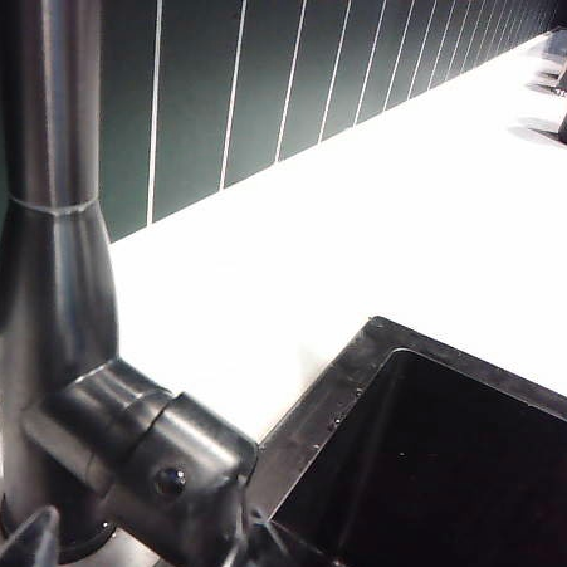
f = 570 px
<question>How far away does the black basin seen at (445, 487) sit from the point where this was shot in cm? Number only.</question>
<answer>37.4</answer>
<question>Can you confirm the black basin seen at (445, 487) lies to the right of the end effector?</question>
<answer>yes</answer>
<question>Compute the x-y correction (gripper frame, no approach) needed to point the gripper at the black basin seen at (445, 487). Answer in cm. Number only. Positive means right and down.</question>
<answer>16.3, 20.7</answer>
